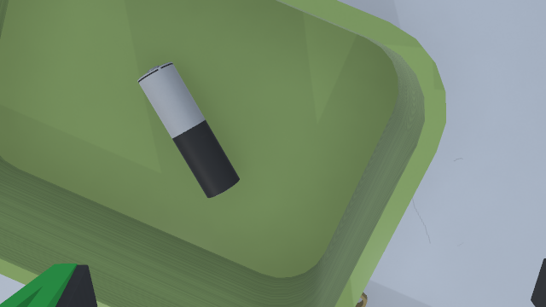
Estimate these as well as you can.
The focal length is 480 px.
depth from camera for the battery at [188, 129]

Around 8.7 inches

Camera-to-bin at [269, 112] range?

Around 9.1 inches

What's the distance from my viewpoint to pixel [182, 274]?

Around 8.9 inches

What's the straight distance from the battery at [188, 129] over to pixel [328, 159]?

Around 2.7 inches

